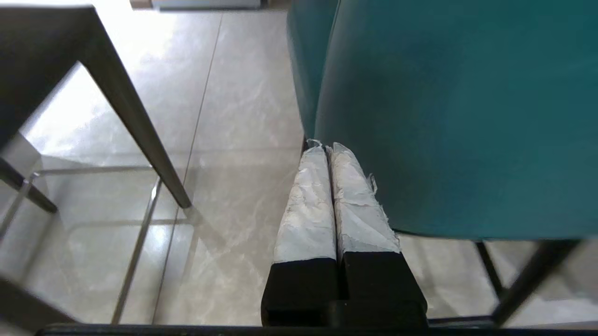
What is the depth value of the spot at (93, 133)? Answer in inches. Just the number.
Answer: 43.6
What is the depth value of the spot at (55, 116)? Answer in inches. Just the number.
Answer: 45.3
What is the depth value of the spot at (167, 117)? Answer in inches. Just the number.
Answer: 46.2
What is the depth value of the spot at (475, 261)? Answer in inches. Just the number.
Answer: 32.5
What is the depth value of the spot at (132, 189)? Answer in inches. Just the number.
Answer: 37.2
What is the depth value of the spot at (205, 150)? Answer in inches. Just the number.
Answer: 42.0
